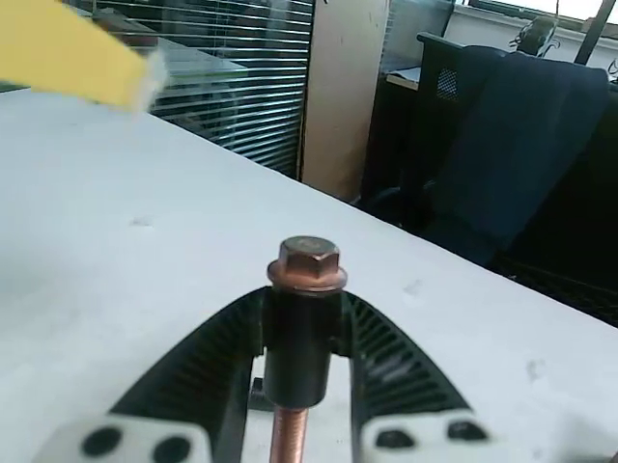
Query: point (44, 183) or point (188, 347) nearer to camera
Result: point (188, 347)
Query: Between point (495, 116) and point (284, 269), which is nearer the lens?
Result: point (284, 269)
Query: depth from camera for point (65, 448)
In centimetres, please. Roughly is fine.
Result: 7
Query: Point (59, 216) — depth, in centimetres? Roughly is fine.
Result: 38
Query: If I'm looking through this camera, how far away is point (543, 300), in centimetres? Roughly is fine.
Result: 43
